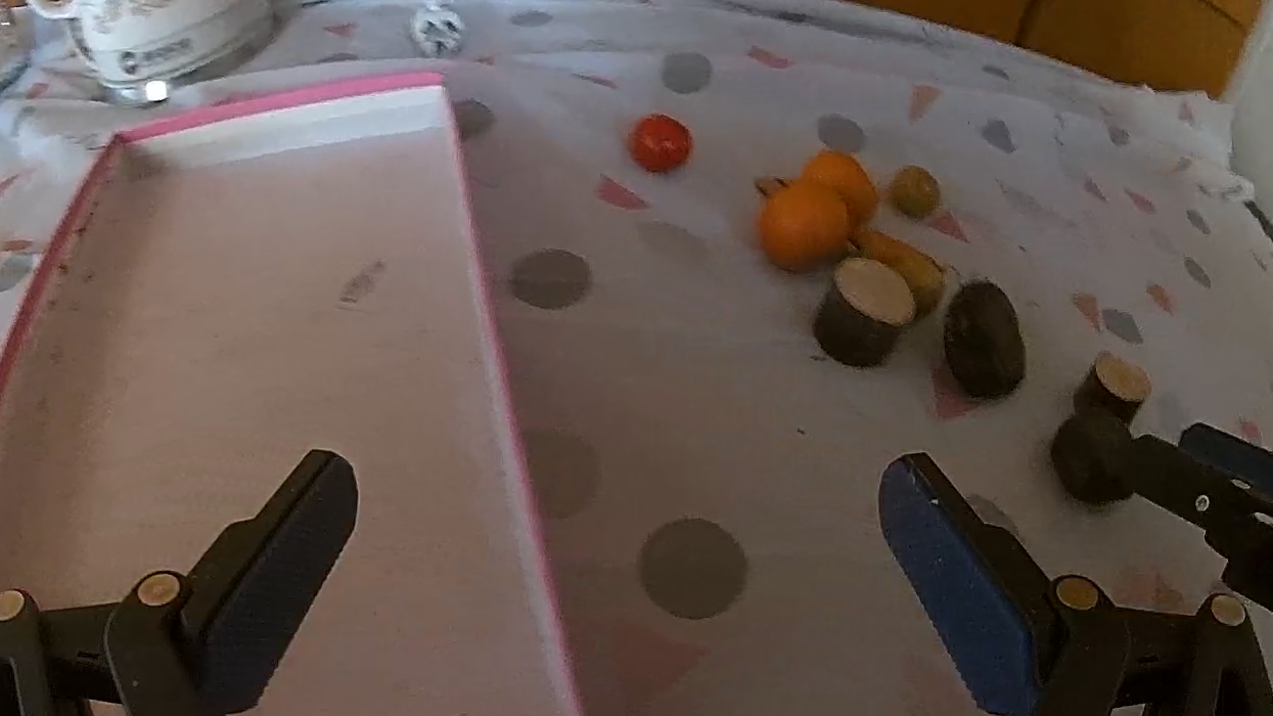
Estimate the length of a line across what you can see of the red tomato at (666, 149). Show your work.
Real span ~ 3.1 cm
Edges: (632, 126), (687, 163)
Apparent span = sqrt((687 - 632)**2 + (163 - 126)**2) = 66 px
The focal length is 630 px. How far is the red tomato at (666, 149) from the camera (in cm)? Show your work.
Depth = focal length * real span / apparent span = 630 * 3.1 / 66 = 29.6 cm
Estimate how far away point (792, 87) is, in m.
0.357
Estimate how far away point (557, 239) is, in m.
0.253
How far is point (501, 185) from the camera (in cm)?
27.4
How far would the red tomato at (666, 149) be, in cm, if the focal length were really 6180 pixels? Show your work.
Depth = focal length * real span / apparent span = 6180 * 3.1 / 66 = 290.3 cm
